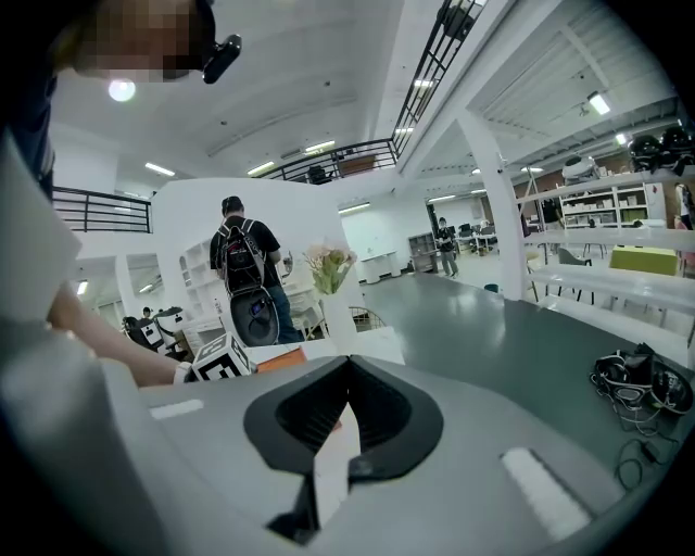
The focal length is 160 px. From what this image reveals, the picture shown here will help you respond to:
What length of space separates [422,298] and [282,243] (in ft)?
7.514

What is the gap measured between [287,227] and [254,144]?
5.109 meters

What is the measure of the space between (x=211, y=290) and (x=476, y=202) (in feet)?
24.336

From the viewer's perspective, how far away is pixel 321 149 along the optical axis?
530.2 cm

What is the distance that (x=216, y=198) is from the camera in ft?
6.705

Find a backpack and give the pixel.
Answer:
[241, 272]

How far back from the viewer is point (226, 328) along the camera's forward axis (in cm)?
182.1

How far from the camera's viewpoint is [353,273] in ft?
7.635

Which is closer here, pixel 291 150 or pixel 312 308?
pixel 312 308

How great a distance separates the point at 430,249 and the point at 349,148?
3.480 metres

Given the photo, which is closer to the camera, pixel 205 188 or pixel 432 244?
pixel 205 188

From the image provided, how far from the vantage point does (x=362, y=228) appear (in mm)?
4540

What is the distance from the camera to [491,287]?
2017 mm

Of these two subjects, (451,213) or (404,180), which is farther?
(451,213)

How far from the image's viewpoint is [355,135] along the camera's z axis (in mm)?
5220

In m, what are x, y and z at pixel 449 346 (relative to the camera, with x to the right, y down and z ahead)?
(0.894, 0.647, 1.285)

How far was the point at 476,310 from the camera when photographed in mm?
1655

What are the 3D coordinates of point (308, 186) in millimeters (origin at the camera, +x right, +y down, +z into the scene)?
(-583, -1268, 2131)
